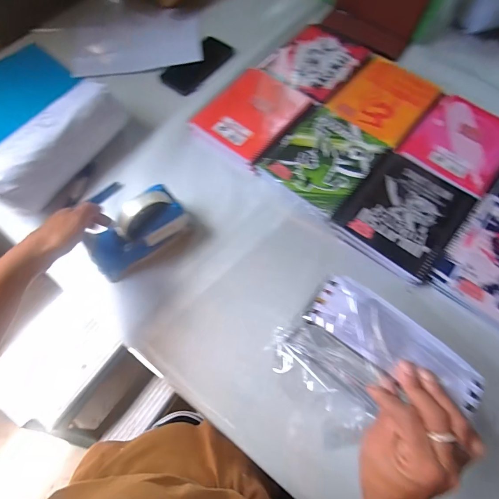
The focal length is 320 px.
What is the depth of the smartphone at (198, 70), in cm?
69.3
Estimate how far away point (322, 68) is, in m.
0.67
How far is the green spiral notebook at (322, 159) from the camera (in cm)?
58.1
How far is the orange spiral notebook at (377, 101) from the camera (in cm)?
63.3
